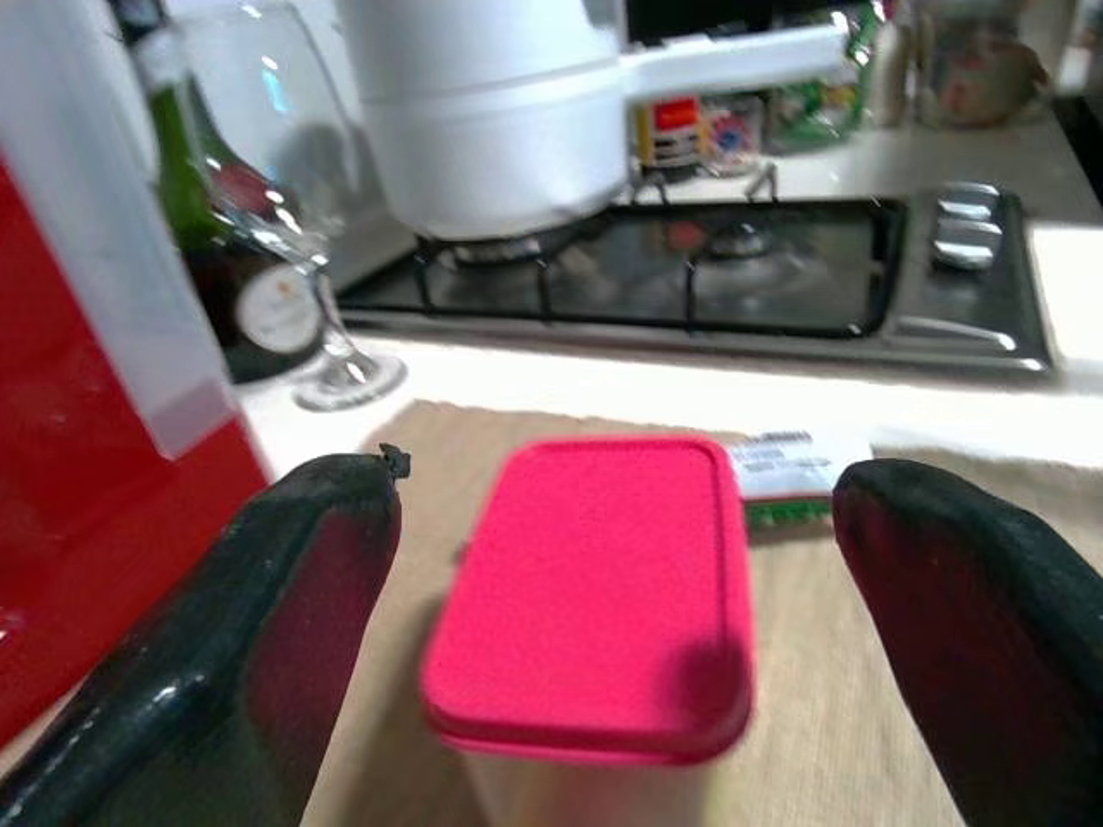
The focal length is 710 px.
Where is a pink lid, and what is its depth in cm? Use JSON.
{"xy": [595, 636], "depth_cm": 14.0}
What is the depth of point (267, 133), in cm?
51.3
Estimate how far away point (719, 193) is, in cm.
62.7
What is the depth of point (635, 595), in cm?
14.7
